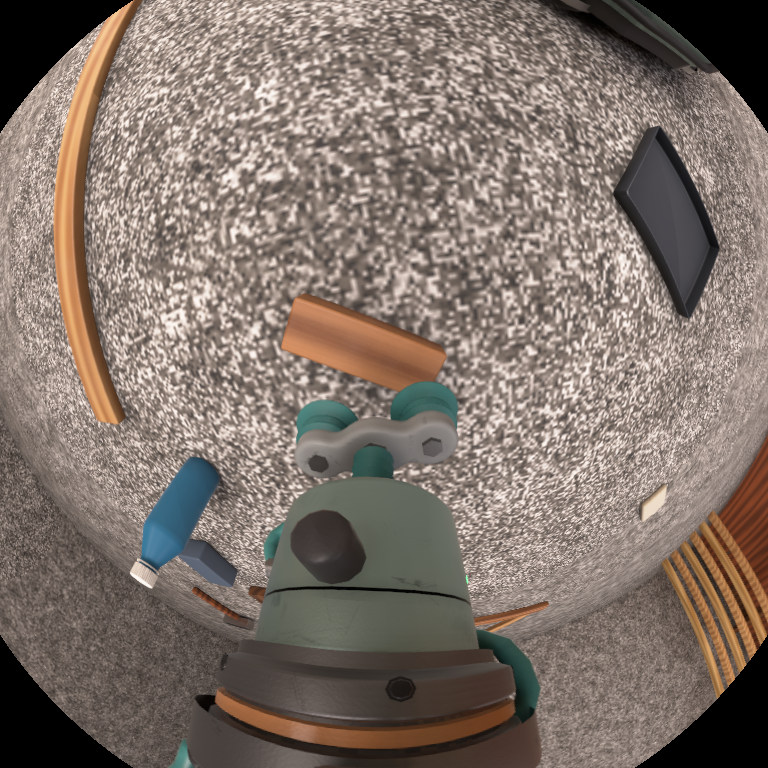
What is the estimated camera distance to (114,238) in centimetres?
18.9

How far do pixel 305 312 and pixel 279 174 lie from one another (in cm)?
13.5

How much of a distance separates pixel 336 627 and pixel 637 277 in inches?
15.78

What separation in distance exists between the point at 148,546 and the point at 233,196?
0.386m

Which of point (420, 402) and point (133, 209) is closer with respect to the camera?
point (420, 402)

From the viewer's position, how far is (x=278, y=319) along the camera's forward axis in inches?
9.78

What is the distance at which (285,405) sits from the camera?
292 millimetres

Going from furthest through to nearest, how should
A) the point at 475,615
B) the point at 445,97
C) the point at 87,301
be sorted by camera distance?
the point at 475,615
the point at 87,301
the point at 445,97

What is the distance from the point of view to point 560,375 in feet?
0.905

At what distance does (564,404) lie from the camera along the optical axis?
0.294 m

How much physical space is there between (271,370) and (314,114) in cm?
26.1

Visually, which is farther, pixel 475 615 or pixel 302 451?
pixel 475 615

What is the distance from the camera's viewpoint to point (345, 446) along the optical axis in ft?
0.355

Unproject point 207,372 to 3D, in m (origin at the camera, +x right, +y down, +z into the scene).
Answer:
(-0.203, -0.013, 0.273)

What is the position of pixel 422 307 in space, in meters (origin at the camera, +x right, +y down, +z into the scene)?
(0.035, -0.070, 0.245)

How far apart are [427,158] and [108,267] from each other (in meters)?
0.393

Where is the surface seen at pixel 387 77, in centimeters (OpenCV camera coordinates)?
(0.3, -27.9, 13.9)

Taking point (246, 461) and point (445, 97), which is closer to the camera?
point (445, 97)

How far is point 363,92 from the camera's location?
0.485 feet

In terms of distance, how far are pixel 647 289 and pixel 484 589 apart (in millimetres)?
745

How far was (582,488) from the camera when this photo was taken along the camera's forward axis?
14.73 inches

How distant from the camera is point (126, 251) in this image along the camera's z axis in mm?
199

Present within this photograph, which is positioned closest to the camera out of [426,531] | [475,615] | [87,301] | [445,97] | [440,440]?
[426,531]
